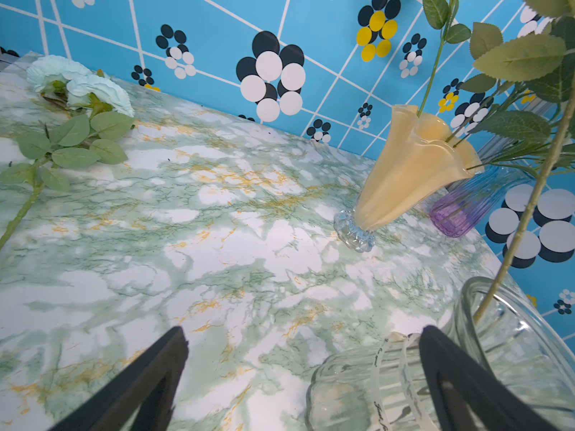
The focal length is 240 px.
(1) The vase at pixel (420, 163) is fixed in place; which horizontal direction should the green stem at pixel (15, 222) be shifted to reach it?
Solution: right
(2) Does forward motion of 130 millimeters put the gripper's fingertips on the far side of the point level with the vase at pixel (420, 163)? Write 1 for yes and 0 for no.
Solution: 0
